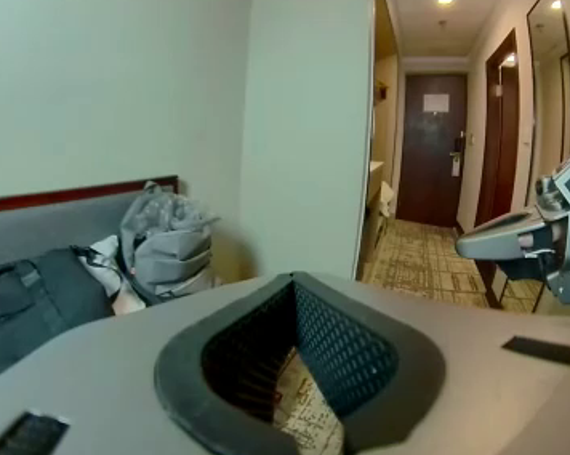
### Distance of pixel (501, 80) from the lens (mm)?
The depth is 1475 mm.

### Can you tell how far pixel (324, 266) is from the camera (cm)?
The camera is 123.6 cm from pixel (324, 266).

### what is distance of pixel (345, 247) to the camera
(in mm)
About 1150 mm from the camera.

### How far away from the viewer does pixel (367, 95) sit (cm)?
It's 87.7 cm away.

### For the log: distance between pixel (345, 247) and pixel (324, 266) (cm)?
That's roughly 15.6 cm.

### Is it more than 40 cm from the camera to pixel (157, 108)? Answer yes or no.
Yes

